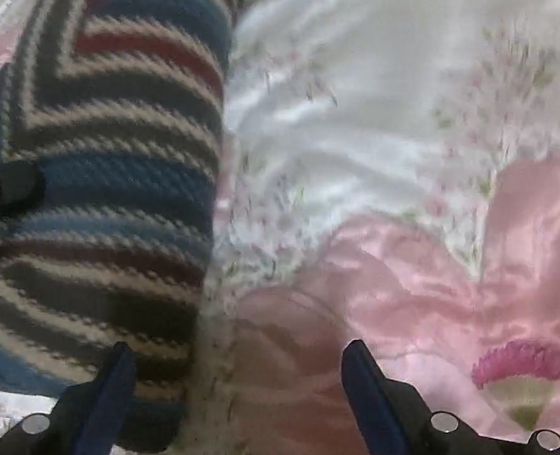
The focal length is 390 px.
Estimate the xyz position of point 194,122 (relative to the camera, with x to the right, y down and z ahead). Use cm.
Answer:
(-3.8, -4.8, 16.8)

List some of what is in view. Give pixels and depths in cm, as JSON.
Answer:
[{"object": "sweater", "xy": [112, 169], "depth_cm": 15.0}]

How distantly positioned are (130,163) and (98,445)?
0.367ft

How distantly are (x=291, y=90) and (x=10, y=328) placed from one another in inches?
7.01

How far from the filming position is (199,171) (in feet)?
0.550

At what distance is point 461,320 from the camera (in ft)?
0.408

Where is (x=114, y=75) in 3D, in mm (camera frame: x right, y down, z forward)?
(-73, -70, 154)

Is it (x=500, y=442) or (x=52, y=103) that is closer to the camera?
(x=500, y=442)

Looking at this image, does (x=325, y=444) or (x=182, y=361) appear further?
(x=182, y=361)

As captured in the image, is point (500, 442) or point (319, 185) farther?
point (319, 185)

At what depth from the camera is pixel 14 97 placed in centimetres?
15.7

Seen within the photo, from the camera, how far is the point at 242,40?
21.5 centimetres

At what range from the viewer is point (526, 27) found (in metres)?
0.134

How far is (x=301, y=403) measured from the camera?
0.460 ft

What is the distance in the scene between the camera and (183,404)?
0.156m

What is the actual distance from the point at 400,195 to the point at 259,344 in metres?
0.084

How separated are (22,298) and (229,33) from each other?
0.172 metres

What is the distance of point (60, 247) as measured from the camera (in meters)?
0.144
